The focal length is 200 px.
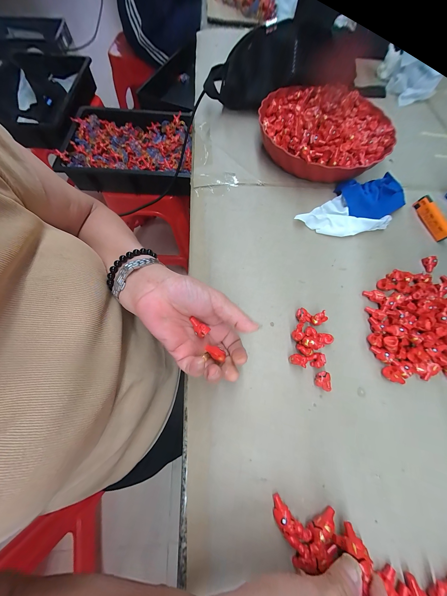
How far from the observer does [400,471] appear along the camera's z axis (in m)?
0.22

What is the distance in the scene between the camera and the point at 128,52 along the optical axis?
1039mm

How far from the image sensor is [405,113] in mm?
515

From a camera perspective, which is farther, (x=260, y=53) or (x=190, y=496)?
(x=260, y=53)

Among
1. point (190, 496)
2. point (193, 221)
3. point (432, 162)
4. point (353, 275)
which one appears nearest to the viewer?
point (190, 496)

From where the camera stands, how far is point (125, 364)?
245mm

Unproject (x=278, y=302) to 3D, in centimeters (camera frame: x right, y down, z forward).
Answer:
(7.9, 0.7, 28.4)

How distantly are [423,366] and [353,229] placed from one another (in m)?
0.21

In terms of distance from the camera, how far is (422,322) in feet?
0.83

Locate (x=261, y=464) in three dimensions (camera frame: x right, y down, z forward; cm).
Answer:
(4.1, 18.3, 21.4)

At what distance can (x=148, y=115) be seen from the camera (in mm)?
699

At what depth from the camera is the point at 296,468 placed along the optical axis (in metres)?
0.21

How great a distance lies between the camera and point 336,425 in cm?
23.0

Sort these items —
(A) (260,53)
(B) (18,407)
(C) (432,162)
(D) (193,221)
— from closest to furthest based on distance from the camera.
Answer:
1. (B) (18,407)
2. (D) (193,221)
3. (A) (260,53)
4. (C) (432,162)

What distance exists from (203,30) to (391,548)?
1150 mm

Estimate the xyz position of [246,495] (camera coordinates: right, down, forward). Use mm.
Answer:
(24, 211, 208)

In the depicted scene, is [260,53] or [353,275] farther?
[260,53]

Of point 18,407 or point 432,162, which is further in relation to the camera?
point 432,162

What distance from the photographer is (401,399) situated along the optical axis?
244 mm

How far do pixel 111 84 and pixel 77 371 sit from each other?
1581 mm

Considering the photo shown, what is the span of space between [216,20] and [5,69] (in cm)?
84.6

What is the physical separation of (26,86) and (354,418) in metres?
1.44

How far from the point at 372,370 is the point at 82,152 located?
895mm
